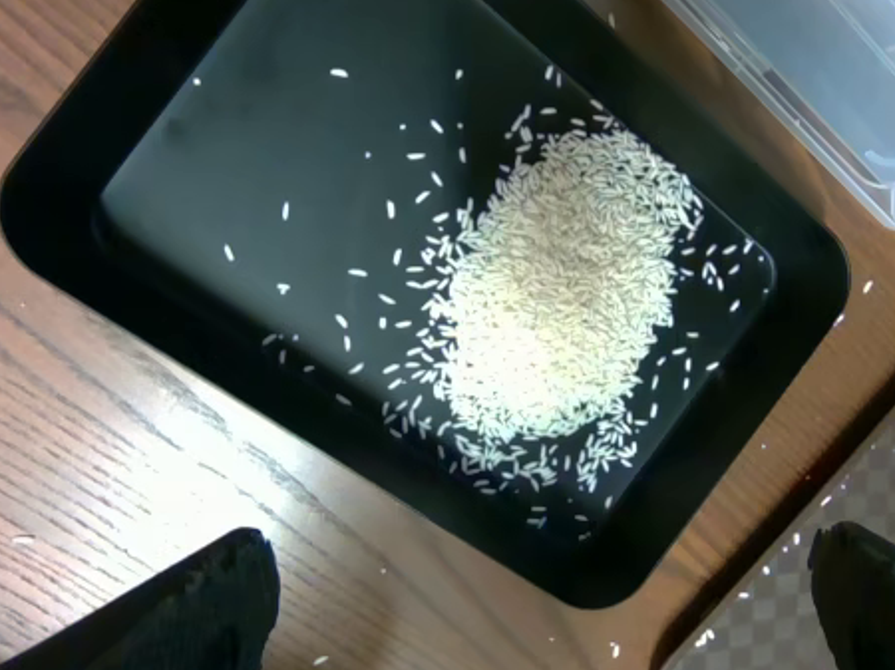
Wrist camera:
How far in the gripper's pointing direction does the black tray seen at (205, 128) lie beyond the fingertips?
18.5 cm.
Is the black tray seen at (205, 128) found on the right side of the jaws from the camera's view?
Nope.
